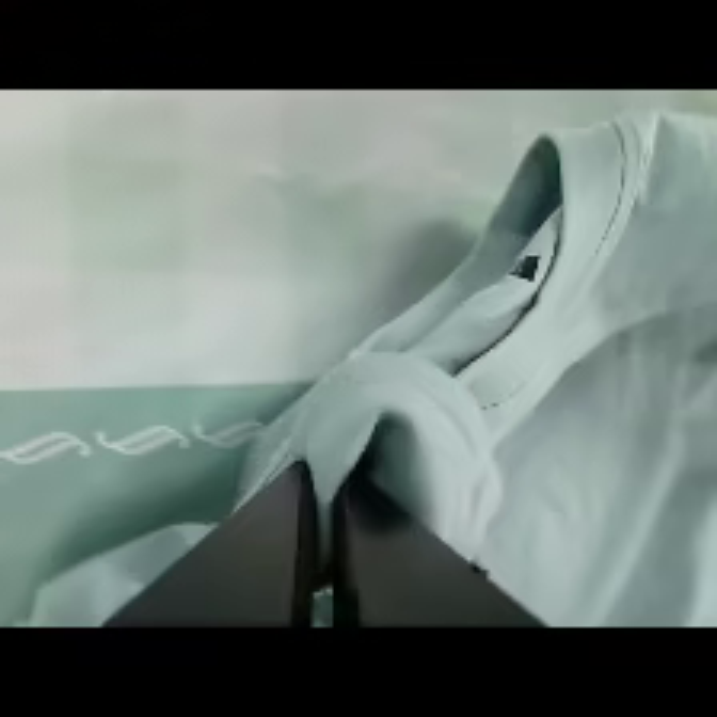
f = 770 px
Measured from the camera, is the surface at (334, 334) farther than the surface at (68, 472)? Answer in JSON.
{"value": true}
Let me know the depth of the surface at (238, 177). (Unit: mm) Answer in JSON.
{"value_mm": 290}
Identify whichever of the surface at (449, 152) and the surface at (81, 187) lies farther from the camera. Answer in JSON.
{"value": "surface at (449, 152)"}
